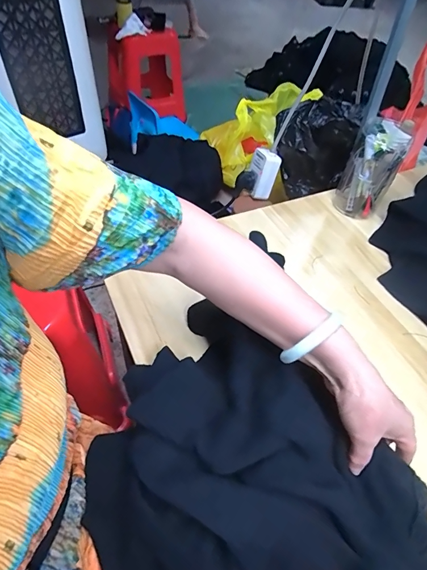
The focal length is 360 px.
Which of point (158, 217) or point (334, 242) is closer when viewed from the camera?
point (158, 217)

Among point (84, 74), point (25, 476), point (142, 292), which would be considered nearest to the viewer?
point (25, 476)

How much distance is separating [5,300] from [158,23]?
2114 millimetres

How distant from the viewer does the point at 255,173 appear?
70.9 centimetres

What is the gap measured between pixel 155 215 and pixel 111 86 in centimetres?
203.4

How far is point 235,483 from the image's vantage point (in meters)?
0.314

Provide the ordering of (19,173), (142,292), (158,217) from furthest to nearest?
1. (142,292)
2. (158,217)
3. (19,173)

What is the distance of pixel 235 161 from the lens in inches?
34.65

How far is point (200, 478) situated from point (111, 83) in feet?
7.037

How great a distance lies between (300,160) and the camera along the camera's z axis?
2.330 ft

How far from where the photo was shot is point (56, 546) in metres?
0.357

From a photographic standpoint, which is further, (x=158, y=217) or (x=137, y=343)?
(x=137, y=343)

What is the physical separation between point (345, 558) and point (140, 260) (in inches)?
11.61

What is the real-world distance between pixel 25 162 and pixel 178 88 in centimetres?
215.7

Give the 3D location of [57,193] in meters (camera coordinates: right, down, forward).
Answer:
(-0.099, -0.058, 0.225)

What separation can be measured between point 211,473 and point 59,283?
0.213 meters

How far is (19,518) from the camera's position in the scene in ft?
0.727

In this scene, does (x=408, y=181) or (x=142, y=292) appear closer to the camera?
(x=142, y=292)

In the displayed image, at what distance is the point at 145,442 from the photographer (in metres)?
0.364

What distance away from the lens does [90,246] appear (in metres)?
0.259

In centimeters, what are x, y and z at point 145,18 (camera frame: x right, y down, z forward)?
(-34.6, -134.5, 180.0)

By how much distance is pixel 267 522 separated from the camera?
29.7 cm

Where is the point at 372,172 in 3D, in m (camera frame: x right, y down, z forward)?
(0.275, -0.195, 0.617)
